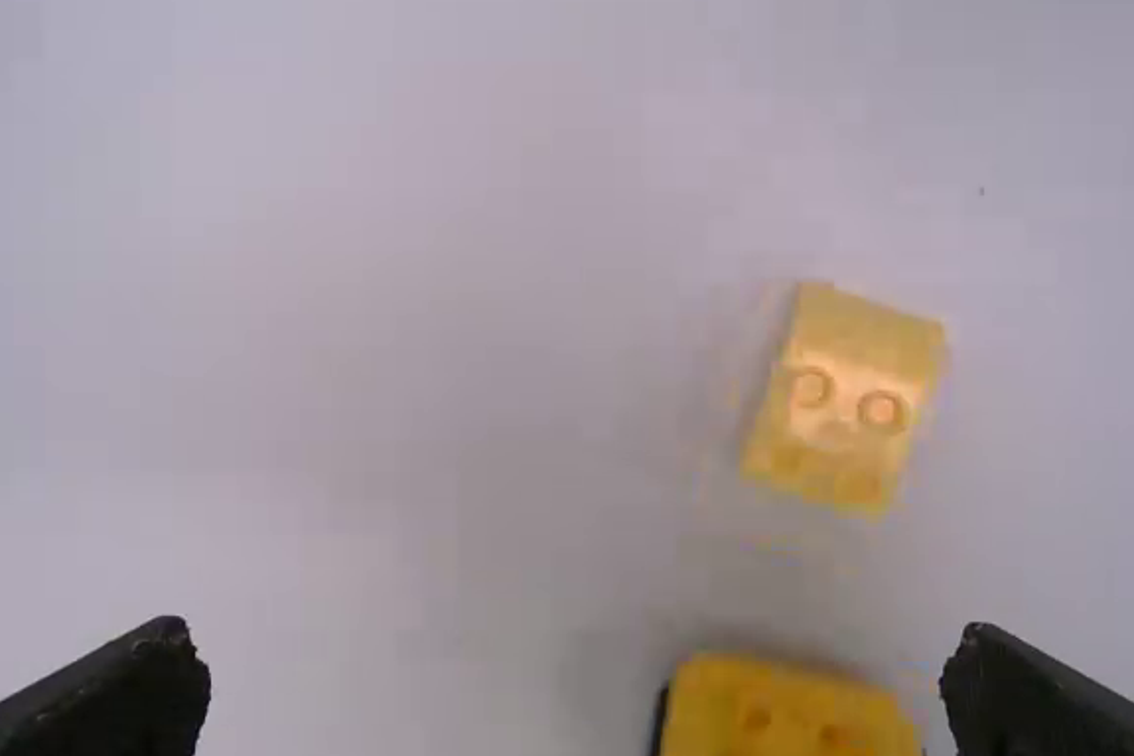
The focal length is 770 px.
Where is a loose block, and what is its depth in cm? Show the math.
Location: (847, 399)
Edges: (806, 500), (879, 304)
Size in pixels = √((879 - 806)² + (500 - 304)²) = 209 px
True size ≈ 4.3 cm
Depth = focal length × true size / size in pixels = 770 × 4.3 / 209 = 15.8 cm
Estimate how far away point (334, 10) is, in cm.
18.7
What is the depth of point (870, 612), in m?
0.17
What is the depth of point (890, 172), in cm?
16.7
